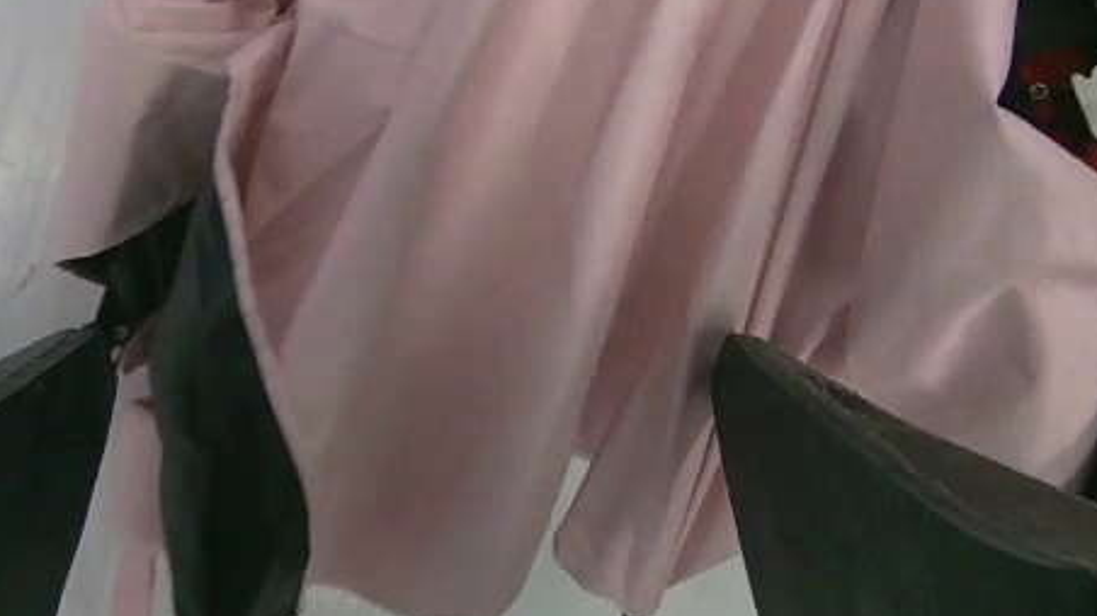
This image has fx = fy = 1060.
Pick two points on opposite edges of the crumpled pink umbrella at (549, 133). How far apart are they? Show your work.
Real size ≈ 13.1 cm
Endpoints: (72, 142), (1028, 124)
Size in the image = √((1028 - 72)² + (142 - 124)²) = 956 px
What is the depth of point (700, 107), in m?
0.138
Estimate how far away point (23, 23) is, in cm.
21.6
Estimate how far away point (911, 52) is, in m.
0.131
